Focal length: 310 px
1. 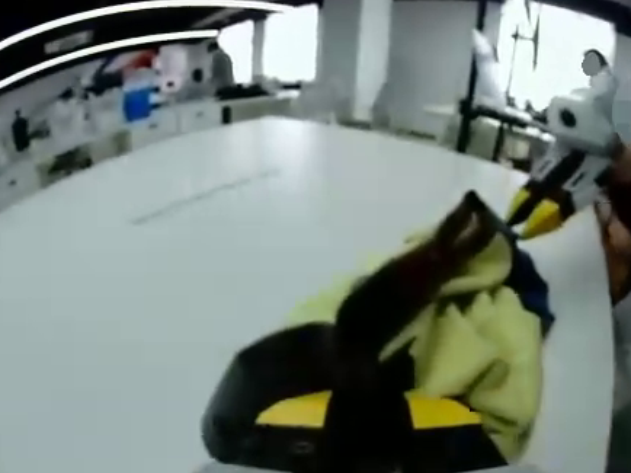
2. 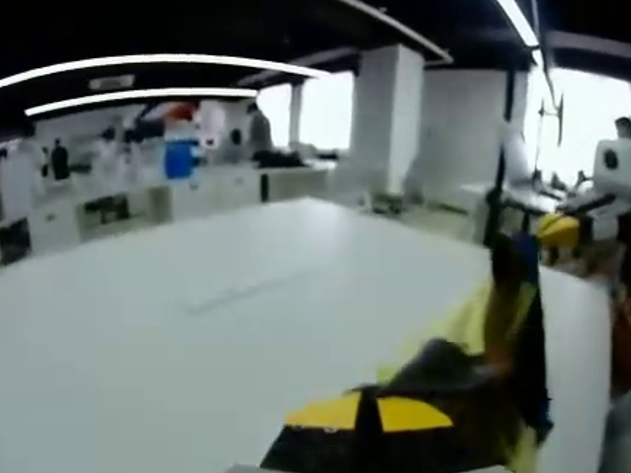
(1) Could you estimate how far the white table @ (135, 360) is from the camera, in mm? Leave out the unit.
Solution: 344
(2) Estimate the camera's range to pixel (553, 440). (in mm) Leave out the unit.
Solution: 196
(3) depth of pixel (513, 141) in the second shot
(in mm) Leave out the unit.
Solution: 913
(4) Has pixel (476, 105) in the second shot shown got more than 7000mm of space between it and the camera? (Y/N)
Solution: N
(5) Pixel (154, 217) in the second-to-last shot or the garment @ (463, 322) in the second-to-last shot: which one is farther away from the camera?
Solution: pixel (154, 217) in the second-to-last shot
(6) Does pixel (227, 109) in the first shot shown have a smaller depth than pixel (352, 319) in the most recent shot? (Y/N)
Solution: N
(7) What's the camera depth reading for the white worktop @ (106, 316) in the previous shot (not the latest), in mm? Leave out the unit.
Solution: 236
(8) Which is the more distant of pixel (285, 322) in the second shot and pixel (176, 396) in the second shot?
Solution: pixel (285, 322) in the second shot
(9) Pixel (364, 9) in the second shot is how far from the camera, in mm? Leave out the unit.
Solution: 2809
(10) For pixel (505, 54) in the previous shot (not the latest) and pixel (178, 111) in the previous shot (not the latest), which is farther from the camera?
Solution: pixel (505, 54) in the previous shot (not the latest)
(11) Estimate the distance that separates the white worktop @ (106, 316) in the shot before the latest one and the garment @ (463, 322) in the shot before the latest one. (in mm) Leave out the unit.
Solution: 299
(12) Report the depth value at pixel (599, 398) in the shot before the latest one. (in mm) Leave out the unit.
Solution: 133
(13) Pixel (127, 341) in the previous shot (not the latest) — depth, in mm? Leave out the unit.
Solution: 212
